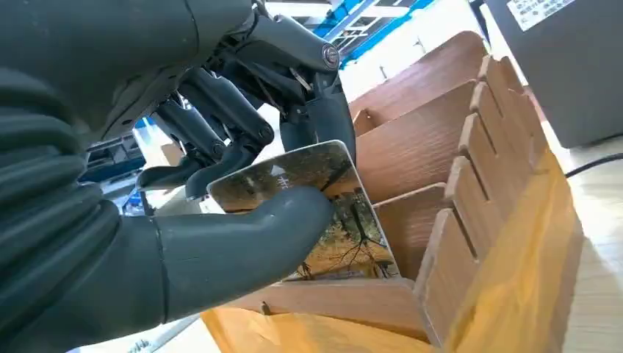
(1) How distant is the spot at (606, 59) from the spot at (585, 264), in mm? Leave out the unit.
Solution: 202
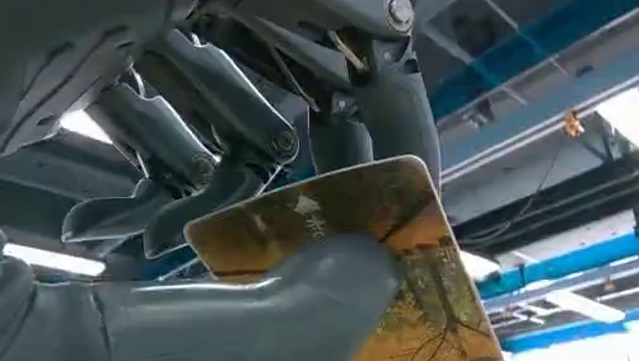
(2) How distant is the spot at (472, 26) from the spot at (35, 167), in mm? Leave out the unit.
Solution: 2401
